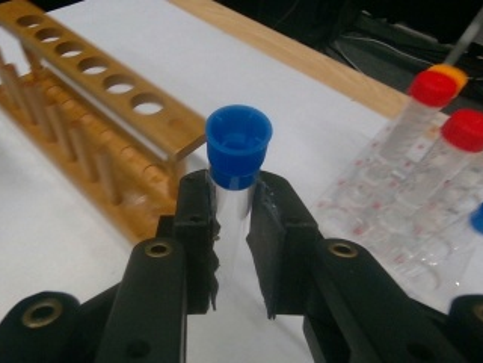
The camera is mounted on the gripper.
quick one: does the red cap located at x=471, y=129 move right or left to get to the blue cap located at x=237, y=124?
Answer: Left.
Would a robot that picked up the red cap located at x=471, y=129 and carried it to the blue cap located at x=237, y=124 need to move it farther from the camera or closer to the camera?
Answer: Closer.
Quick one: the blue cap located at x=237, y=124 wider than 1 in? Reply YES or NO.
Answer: NO.
